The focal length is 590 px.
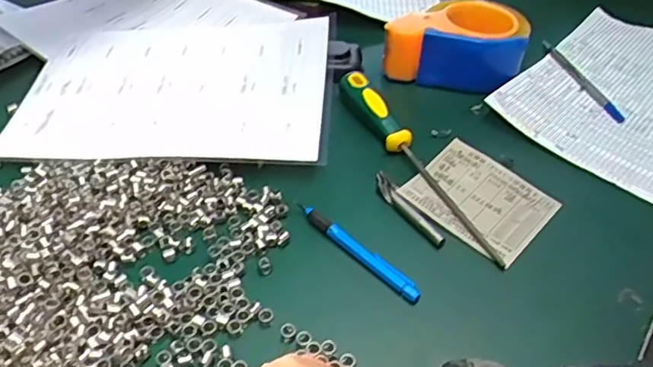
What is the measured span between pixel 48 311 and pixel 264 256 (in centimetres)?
15.6

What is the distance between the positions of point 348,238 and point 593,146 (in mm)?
265

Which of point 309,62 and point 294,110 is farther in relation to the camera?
point 309,62

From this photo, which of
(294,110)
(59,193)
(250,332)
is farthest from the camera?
(294,110)

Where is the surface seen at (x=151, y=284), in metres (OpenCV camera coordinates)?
(-0.129, 0.074, 0.431)

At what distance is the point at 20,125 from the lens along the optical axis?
0.560m

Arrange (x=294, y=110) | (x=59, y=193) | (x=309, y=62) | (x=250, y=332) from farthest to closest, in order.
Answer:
(x=309, y=62) → (x=294, y=110) → (x=59, y=193) → (x=250, y=332)

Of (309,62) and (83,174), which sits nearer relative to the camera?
(83,174)

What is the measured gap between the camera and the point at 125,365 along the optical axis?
38.8 cm

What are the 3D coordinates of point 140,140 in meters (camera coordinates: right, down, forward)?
(-0.170, -0.039, 0.536)

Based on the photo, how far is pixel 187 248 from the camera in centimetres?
46.1

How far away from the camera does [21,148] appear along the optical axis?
53.4 cm

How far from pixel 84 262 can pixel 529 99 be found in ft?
1.460

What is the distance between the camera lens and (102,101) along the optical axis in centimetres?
57.4

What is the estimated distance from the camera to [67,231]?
45.0 cm

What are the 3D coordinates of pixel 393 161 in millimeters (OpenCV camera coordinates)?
(62, -20, 539)

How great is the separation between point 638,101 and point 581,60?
82mm

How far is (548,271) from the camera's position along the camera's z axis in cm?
45.0

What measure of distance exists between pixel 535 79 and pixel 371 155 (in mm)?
213

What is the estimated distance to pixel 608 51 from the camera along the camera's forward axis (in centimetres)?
64.6

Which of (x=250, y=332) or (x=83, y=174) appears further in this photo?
(x=83, y=174)

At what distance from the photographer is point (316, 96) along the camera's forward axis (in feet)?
1.838

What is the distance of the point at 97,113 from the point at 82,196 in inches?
4.56
